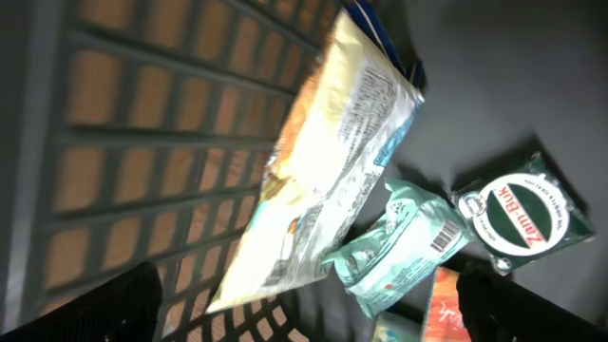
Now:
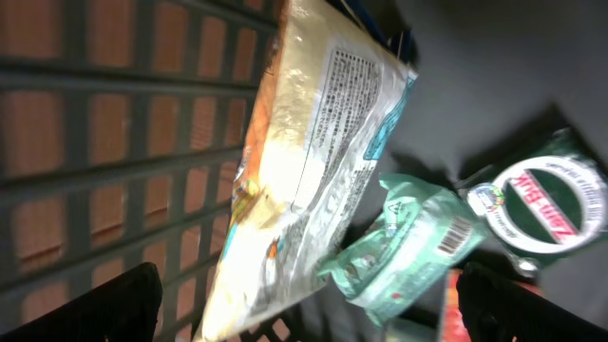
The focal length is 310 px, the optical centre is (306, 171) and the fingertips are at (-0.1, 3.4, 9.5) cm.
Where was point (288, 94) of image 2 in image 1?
[325, 98]
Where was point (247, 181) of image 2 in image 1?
[278, 167]
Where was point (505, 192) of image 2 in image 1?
[489, 201]
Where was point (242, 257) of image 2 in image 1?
[267, 228]
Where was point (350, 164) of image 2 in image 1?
[362, 166]
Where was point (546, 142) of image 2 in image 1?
[525, 162]
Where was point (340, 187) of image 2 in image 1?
[352, 184]
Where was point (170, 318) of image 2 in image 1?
[195, 278]
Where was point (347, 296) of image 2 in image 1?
[345, 285]
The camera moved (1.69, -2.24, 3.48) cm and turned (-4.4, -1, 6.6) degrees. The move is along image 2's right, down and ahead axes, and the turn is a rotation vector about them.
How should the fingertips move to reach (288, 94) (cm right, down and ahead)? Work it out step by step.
Match in image 1: (325, 98)
Lens distortion: small
With the camera's turn undone = (325, 98) rotated by (4.4, 1, -6.6) degrees = (321, 70)
Shift in x = 321 − 288 = 33 px
Pixels from centre = 321 − 306 = 15 px
Depth = (focal length × move right − pixels from centre × move ahead) ÷ shift = (310 × 1.69 − 15 × 3.48) ÷ 33 = (523.9 − 52.2) ÷ 33 = 471.7 ÷ 33 = 14.3 cm
Right of the camera = (x − centre x) × depth ÷ focal length = (288 − 306) × 14.3 ÷ 310 = -0.8 cm
Down from the camera = (y − centre y) × depth ÷ focal length = (94 − 171) × 14.3 ÷ 310 = -3.6 cm
Offset = (right, down, depth) − fingertips = (-0.8, -3.6, 14.3) − (-0.1, 3.4, 9.5) = (-0.7, -7.0, 4.8) cm
Between the fingers? no
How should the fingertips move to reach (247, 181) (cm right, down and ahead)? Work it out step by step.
Match in image 1: (278, 167)
Lens distortion: small
With the camera's turn undone = (278, 167) rotated by (4.4, 1, -6.6) degrees = (282, 146)
Shift in x = 282 − 247 = 35 px
Pixels from centre = 282 − 306 = -24 px
Depth = (focal length × move right − pixels from centre × move ahead) ÷ shift = (310 × 1.69 − (-24) × 3.48) ÷ 35 = (523.9 − (-83.52)) ÷ 35 = 607.42 ÷ 35 = 17.4 cm
Right of the camera = (x − centre x) × depth ÷ focal length = (247 − 306) × 17.4 ÷ 310 = -3.3 cm
Down from the camera = (y − centre y) × depth ÷ focal length = (181 − 171) × 17.4 ÷ 310 = 0.6 cm
Offset = (right, down, depth) − fingertips = (-3.3, 0.6, 17.4) − (-0.1, 3.4, 9.5) = (-3.2, -2.8, 7.9) cm
Between the fingers? no
